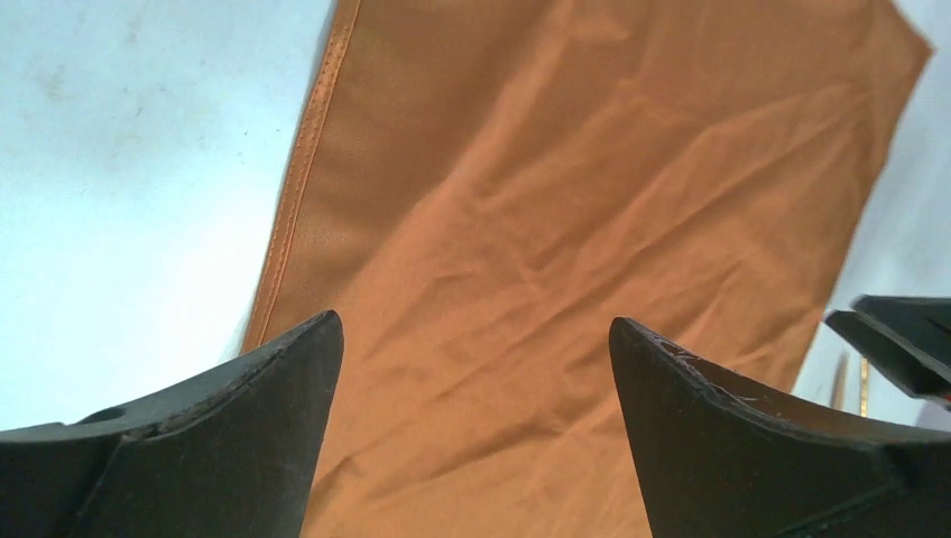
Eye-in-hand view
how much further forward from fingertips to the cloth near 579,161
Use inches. 5.3 inches.
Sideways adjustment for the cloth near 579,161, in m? Right 0.058 meters.
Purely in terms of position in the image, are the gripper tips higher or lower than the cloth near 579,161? Lower.
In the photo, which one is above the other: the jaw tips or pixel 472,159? Pixel 472,159.
